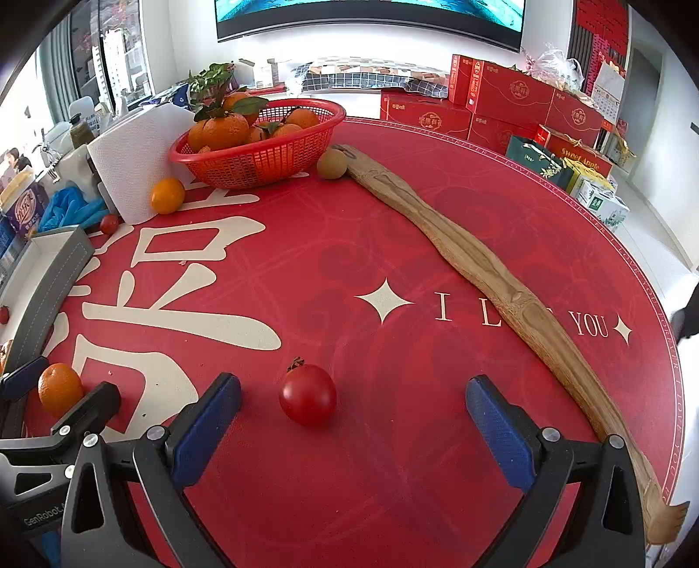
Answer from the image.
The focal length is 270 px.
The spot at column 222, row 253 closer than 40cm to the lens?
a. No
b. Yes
b.
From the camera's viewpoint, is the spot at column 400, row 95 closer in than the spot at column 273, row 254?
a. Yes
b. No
b.
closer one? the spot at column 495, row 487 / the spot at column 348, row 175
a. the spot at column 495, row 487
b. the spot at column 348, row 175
a.
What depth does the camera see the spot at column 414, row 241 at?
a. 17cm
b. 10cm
a.
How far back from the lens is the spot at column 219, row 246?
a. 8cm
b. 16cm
b.
